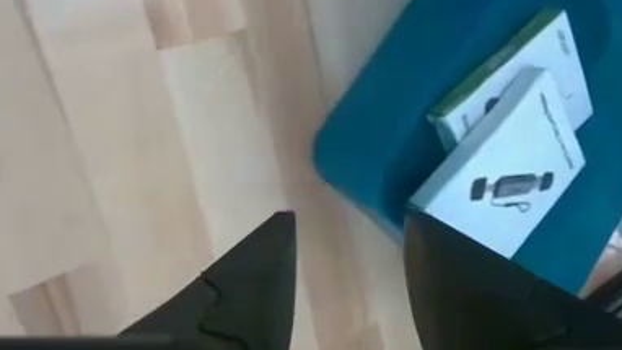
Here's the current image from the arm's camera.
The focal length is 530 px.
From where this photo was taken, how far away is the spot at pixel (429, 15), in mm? 264 mm
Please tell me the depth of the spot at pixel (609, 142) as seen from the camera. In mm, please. 359 mm
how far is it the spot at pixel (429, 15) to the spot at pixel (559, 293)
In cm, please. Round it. 22 cm
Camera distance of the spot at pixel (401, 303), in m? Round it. 0.35 m
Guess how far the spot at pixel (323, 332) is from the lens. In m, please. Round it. 0.32 m
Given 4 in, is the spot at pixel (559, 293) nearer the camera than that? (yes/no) yes
